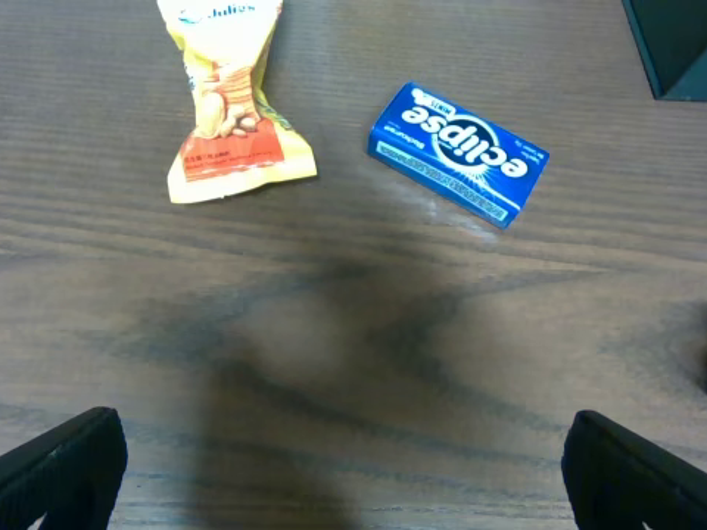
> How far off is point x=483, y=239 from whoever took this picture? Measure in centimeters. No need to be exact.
23 cm
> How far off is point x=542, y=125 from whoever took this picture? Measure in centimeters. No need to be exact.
25 cm
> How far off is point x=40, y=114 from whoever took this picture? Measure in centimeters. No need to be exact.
24 cm
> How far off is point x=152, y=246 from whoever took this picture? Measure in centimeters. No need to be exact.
21 cm
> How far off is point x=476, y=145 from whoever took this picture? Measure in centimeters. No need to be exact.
22 cm
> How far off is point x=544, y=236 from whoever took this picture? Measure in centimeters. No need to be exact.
23 cm
